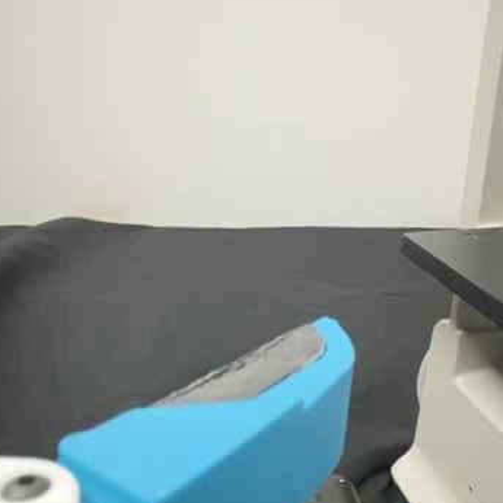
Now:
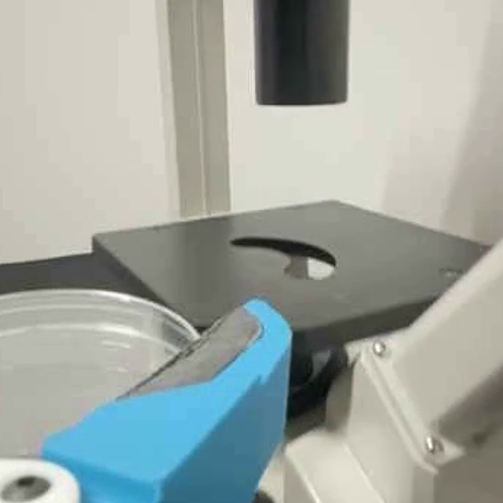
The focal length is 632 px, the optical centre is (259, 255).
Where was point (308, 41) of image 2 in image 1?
out of view
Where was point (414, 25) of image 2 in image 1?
out of view
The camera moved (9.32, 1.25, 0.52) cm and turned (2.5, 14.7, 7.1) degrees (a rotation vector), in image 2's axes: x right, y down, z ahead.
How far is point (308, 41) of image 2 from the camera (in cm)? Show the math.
In image 1: out of view, so can't triangulate
Estimated depth: about 30.1 cm
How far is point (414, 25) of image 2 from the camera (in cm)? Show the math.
In image 1: out of view, so can't triangulate
Estimated depth: about 48.1 cm
